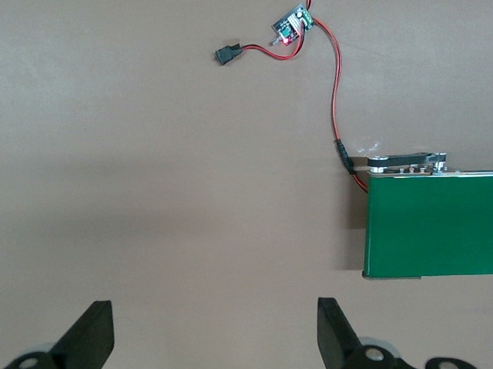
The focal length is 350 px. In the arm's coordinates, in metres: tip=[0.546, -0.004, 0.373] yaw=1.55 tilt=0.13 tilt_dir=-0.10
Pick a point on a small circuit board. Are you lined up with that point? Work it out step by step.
Small circuit board: pixel (288, 27)
Going straight down, the gripper lands at: (234, 164)
Gap right in the image ≈ 0.082 m
Gap up in the image ≈ 0.198 m
Image right, in the arm's axes = (cos(yaw), sin(yaw)) = (cos(1.55), sin(1.55)) = (0.021, 1.000)
Image up, in the arm's axes = (-sin(yaw), cos(yaw)) = (-1.000, 0.021)
Move = gap right · image right + gap up · image up = 0.082 · (0.021, 1.000) + 0.198 · (-1.000, 0.021) = (-0.196, 0.086) m
Target = tip + move = (0.546, -0.004) + (-0.196, 0.086) = (0.350, 0.082) m
Length of the move = √((-0.196)² + 0.086²) = 0.214 m
Lined up (within 0.02 m)? 0.214 ≥ 0.02, so no
